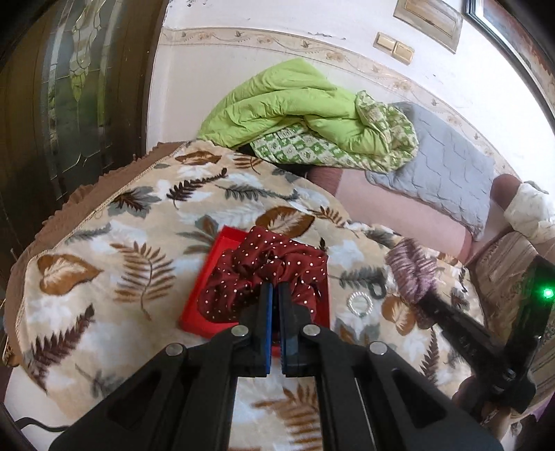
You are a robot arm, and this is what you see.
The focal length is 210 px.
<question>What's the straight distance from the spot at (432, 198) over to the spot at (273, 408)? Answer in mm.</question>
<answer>~797 mm</answer>
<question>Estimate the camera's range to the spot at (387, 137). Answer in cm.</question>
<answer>Roughly 55.2 cm from the viewpoint.</answer>
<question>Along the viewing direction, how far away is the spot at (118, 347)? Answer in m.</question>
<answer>0.215 m or so.</answer>
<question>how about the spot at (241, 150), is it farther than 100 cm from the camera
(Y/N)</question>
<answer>N.</answer>
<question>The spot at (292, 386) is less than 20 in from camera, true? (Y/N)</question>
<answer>Y.</answer>
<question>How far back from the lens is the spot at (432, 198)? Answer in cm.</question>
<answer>Approximately 62.4 cm.</answer>
